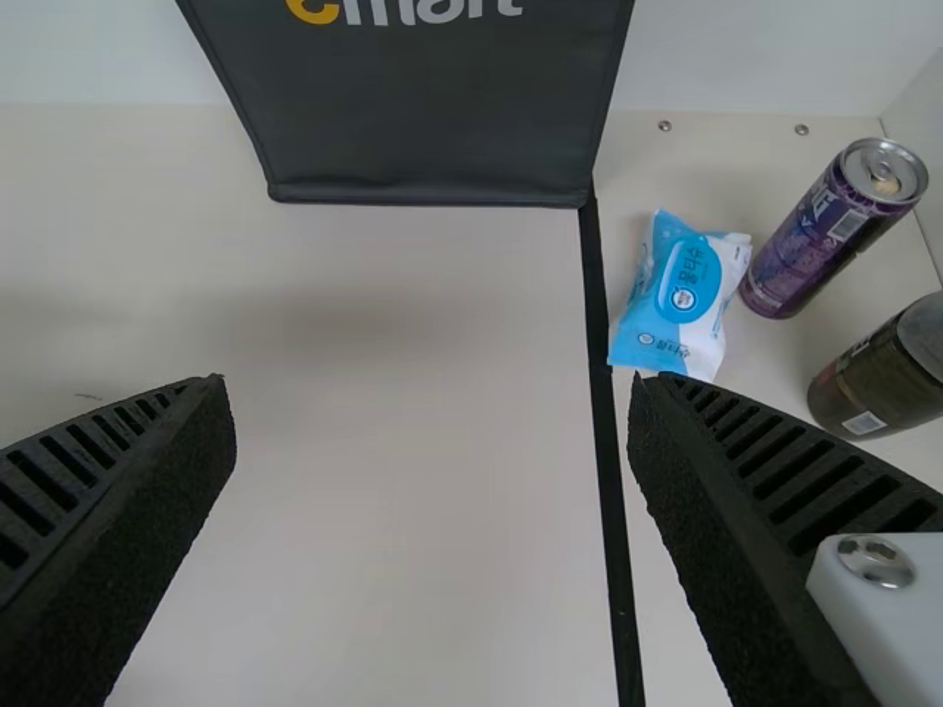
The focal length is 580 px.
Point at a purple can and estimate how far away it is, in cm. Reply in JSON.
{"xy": [873, 184], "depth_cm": 37.4}
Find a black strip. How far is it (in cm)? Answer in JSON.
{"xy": [591, 242], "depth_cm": 53.2}
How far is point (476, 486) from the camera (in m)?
0.436
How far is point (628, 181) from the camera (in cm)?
56.5
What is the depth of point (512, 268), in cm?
51.8
